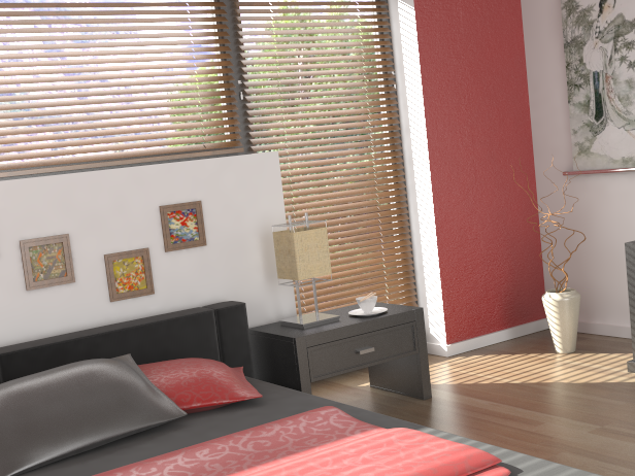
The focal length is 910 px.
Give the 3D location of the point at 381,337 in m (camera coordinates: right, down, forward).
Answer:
(0.28, 0.44, 4.04)

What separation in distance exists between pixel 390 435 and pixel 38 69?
231 cm

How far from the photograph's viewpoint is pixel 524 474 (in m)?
2.31

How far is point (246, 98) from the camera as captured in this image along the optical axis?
447 cm

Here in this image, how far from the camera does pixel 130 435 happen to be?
301 cm

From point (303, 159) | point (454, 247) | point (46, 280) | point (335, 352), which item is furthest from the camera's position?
point (454, 247)

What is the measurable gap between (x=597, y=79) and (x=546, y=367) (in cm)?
155

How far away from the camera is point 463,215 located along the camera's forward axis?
504 cm

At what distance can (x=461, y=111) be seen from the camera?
5.02 meters

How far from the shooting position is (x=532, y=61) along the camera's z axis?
5.26 m

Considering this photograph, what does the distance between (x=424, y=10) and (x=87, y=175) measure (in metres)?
2.11

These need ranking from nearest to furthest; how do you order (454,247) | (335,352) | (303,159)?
(335,352) < (303,159) < (454,247)

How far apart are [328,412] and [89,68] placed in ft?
6.61

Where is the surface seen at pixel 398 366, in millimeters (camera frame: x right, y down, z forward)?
(379, 603, 4296)

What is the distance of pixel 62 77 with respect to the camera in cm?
395

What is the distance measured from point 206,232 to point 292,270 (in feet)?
1.37

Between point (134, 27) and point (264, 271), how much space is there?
126cm

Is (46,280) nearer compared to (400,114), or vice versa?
(46,280)

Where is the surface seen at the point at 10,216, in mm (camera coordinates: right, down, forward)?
(-1201, -83, 3545)

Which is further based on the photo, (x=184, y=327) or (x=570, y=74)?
(x=570, y=74)

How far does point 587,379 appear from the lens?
4243 millimetres

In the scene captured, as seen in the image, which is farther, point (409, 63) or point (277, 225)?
point (409, 63)

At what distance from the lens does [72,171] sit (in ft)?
13.1
